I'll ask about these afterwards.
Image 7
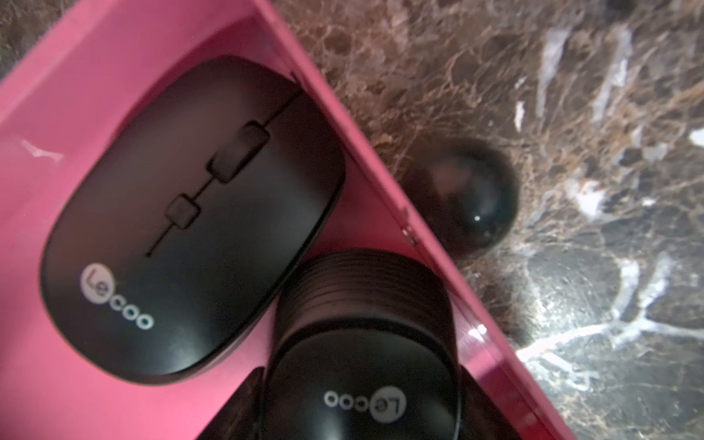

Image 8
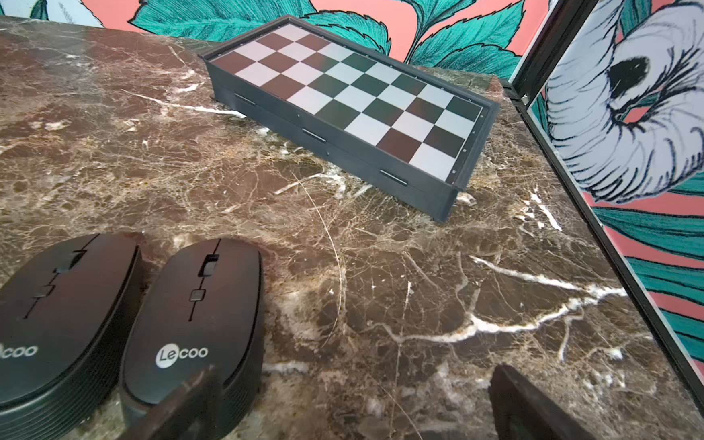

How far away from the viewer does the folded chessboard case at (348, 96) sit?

9.3 in.

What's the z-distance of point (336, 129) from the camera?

8.3 in.

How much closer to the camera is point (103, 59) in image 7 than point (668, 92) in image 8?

7.3 in.

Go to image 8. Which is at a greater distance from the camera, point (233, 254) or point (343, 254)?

Point (343, 254).

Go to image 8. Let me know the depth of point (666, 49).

10.2 in.

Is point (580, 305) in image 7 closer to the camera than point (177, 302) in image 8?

Yes.

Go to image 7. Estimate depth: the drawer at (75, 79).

2.7 in.

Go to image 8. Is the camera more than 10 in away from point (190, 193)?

No.

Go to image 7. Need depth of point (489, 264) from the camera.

4.2 in.

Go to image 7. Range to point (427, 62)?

3.7 in.

